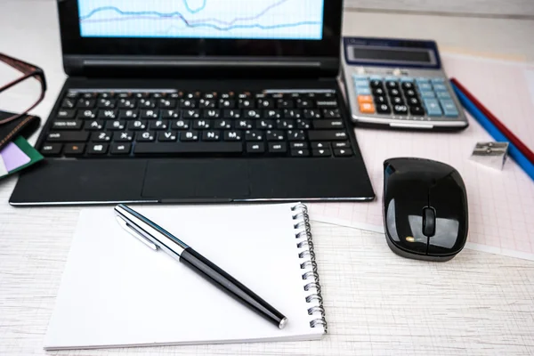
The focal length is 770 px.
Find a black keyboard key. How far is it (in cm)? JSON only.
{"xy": [188, 148], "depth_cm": 58.3}
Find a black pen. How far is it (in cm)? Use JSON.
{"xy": [193, 261], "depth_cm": 49.9}
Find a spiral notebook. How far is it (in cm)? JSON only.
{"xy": [175, 292], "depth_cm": 49.0}
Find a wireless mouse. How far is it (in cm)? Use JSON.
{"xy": [424, 209], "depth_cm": 51.9}
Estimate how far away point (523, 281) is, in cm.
51.5
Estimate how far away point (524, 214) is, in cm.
55.8
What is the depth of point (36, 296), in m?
0.492
